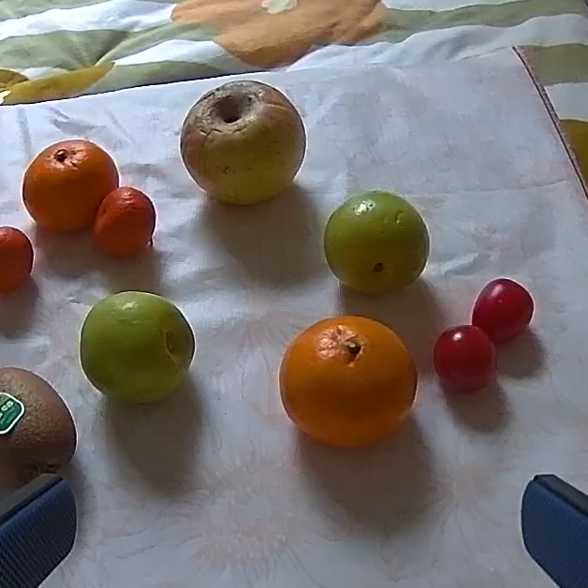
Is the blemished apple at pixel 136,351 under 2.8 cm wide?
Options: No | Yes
No
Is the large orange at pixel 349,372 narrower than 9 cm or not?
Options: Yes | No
Yes
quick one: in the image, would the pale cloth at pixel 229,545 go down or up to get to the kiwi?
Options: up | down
up
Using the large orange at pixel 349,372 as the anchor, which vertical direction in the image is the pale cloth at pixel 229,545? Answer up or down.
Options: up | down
down
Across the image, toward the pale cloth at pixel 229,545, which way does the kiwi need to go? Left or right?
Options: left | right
right
